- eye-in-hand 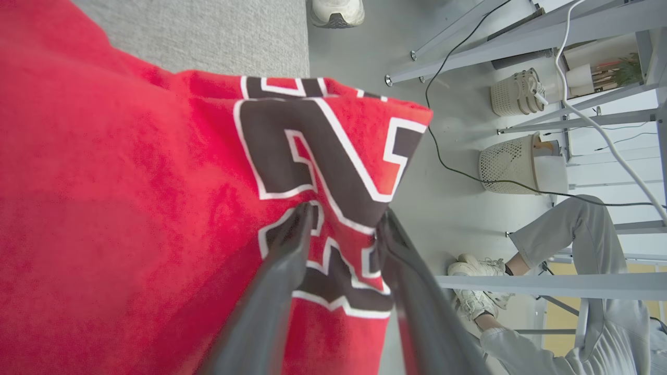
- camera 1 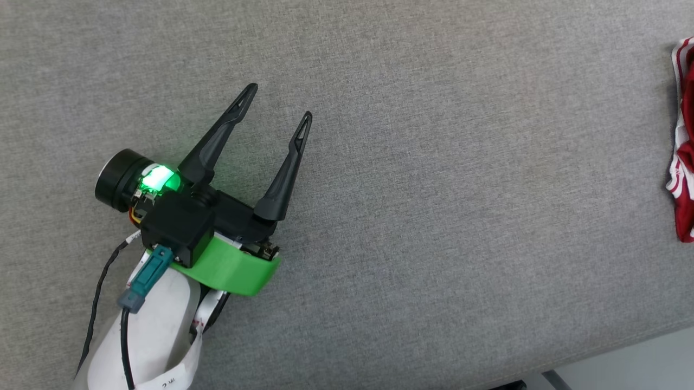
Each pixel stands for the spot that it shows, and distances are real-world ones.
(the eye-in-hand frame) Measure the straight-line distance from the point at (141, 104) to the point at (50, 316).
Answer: 81 millimeters.
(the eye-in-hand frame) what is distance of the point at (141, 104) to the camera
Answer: 96 millimeters.
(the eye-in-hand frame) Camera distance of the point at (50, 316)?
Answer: 81 millimeters.
